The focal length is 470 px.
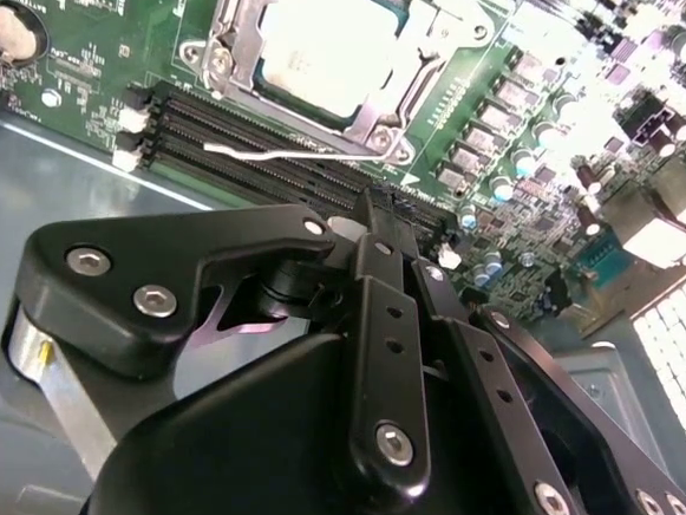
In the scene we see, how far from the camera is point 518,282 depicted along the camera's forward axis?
242 millimetres

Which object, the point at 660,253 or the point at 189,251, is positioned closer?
the point at 189,251

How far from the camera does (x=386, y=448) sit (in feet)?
0.205

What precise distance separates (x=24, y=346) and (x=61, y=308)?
0.013 metres

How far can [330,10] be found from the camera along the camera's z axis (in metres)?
0.158

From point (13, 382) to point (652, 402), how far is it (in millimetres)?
203

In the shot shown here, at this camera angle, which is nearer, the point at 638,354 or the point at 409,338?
the point at 409,338

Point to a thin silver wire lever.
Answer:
[280, 154]

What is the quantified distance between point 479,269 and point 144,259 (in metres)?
0.186

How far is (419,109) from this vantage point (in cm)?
18.6

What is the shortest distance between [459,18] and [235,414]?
0.500 ft

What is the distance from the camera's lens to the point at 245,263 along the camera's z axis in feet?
0.311

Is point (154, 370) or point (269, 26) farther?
point (269, 26)

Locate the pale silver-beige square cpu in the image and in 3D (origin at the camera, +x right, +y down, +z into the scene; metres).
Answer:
(327, 41), at (-0.005, -0.077, 0.165)

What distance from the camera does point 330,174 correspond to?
0.687ft

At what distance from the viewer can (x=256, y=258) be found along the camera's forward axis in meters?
0.097

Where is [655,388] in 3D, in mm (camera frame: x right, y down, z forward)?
(121, 50, 180)

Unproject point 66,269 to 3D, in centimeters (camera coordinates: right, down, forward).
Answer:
(-4.1, 0.2, 6.9)

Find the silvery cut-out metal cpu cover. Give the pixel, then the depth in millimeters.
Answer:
(374, 113), 183 millimeters

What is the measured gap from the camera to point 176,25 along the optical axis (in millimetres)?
174
